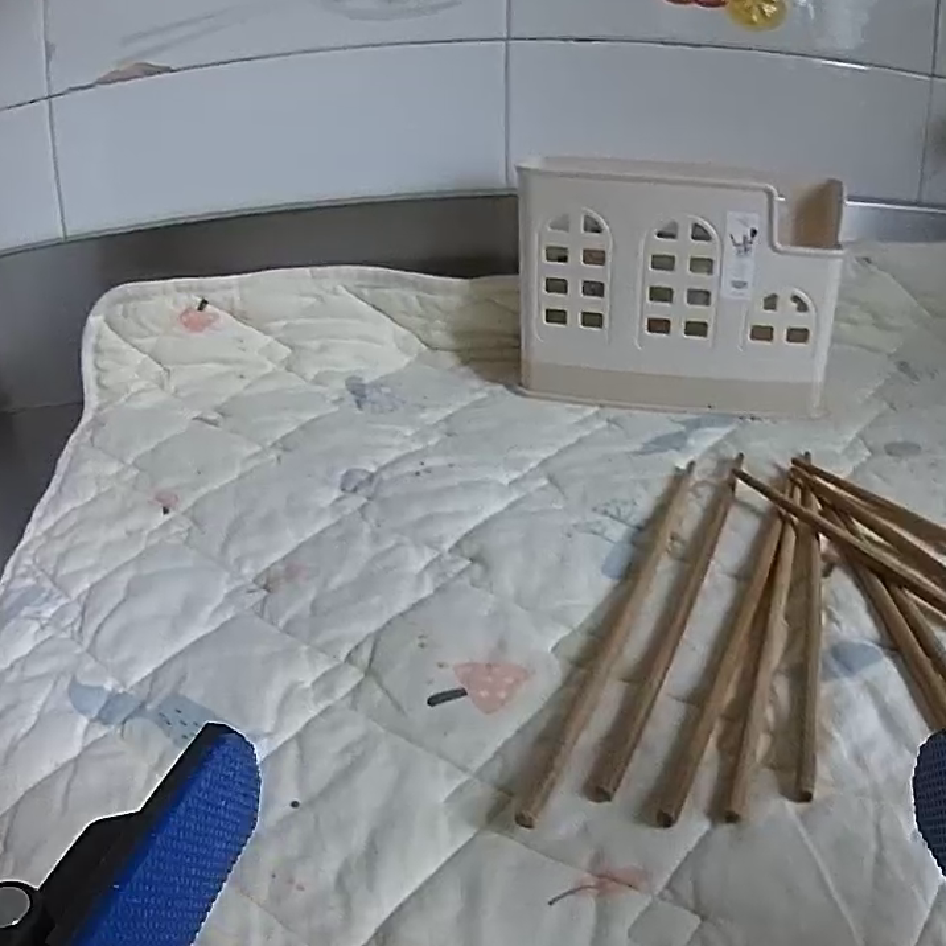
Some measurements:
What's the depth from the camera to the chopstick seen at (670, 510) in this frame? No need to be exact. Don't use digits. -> thirty-eight centimetres
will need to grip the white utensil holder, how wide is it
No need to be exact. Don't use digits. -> nineteen centimetres
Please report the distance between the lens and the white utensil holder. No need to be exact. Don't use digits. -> forty-six centimetres
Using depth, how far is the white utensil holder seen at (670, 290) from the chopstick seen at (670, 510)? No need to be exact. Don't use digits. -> fifteen centimetres
